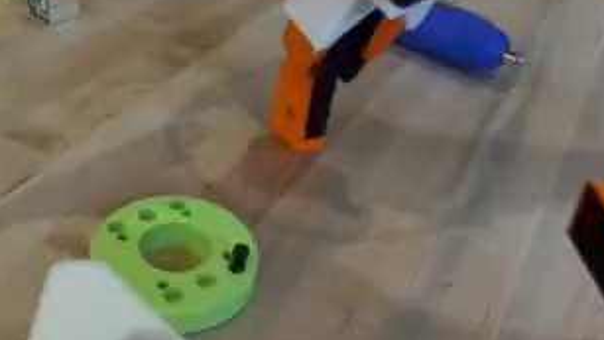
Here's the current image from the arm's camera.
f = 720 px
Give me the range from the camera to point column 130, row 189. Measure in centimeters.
43 cm

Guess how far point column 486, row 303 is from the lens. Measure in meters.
0.40 m

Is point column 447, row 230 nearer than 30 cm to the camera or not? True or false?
false

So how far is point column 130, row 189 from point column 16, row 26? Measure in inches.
9 in

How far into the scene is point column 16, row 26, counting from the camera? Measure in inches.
23 in

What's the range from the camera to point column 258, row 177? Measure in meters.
0.46 m

